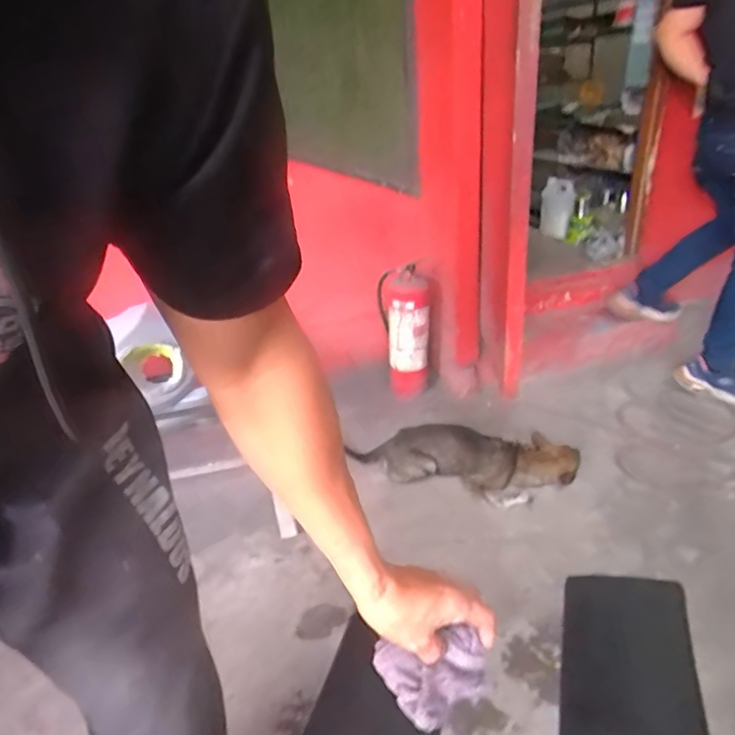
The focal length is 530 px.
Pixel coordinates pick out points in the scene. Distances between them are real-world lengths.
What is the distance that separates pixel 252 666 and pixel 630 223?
2230 mm

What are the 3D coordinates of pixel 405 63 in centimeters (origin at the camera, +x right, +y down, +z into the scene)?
(11.5, -91.8, 159.8)

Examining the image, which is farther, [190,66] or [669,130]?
[669,130]

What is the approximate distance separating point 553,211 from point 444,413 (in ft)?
4.452

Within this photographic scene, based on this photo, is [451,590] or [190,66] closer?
[190,66]

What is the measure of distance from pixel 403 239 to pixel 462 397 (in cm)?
59.3

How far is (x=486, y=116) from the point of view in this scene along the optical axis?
1.449m

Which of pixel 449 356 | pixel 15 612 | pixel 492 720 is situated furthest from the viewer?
pixel 449 356

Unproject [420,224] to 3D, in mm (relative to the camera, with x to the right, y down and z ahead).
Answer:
(179, -481, 1782)

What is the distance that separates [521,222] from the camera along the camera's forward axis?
3.767 feet

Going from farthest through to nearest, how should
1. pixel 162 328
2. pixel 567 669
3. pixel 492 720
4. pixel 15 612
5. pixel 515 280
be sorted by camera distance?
pixel 162 328, pixel 515 280, pixel 492 720, pixel 567 669, pixel 15 612

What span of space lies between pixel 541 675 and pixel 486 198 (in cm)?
119.0

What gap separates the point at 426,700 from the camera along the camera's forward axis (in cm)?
49.7

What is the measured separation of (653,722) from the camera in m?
0.476

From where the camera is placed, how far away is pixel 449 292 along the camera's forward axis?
5.775 feet

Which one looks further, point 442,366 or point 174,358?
point 442,366

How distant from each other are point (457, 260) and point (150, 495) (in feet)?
4.515

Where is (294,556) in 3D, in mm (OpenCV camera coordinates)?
(-180, 463, 1300)

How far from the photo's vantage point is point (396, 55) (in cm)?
160.1

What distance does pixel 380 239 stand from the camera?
1.947 metres

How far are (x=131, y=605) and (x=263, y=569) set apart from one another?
829 mm

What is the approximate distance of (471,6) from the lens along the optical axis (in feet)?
4.461

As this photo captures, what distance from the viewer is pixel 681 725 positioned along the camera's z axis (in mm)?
472
